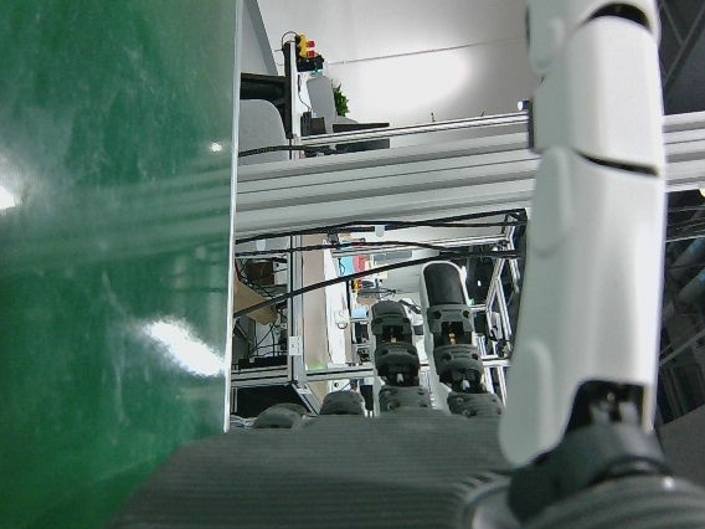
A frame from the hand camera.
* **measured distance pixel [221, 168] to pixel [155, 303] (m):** 0.135
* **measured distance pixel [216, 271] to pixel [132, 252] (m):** 0.108
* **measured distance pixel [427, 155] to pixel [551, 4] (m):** 0.428
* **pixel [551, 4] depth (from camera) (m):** 0.079
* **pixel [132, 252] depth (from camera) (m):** 0.186
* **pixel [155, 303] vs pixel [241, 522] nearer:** pixel [241, 522]
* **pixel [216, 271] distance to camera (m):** 0.294
